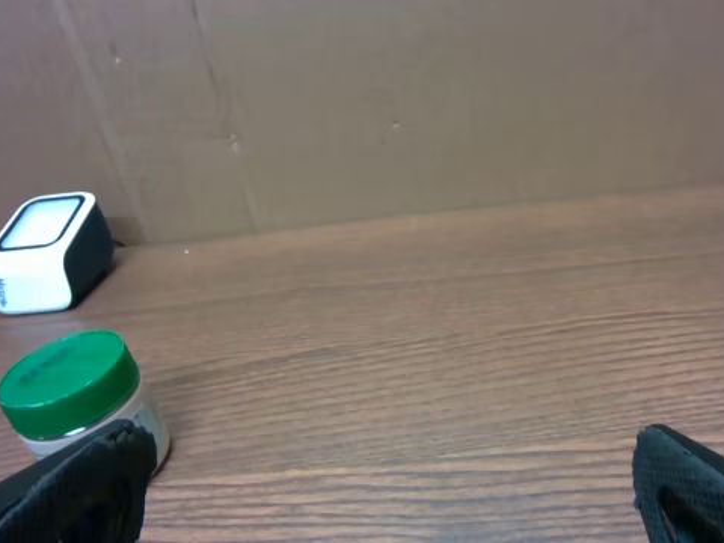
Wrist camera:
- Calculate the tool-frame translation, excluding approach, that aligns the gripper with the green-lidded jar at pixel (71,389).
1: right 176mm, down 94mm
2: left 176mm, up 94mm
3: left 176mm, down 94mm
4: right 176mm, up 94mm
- 3
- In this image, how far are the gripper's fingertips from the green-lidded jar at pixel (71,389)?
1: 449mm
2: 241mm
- 2
